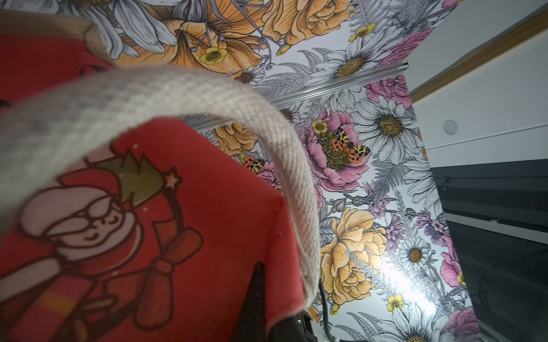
Q: What distance is the surface at (251,52) from the camera at? A rough figure will do.
A: 0.48 m.
Q: Measure the surface at (337,304) to the surface at (380,42), straight line. A rough figure will do.
A: 0.91 m.
Q: Order the surface at (337,304) and the surface at (380,42) by distance to the camera: which is closest?
A: The surface at (380,42).
Q: How much distance separates the camera from the surface at (412,116)? A rough figure will do.
A: 0.81 m.
Q: Please report the distance between the lens and the surface at (375,259). A rough figure will do.
A: 0.78 m.
Q: Depth check: is the surface at (318,26) in front of the surface at (116,233) from the camera's point of view? (yes/no)
A: No.
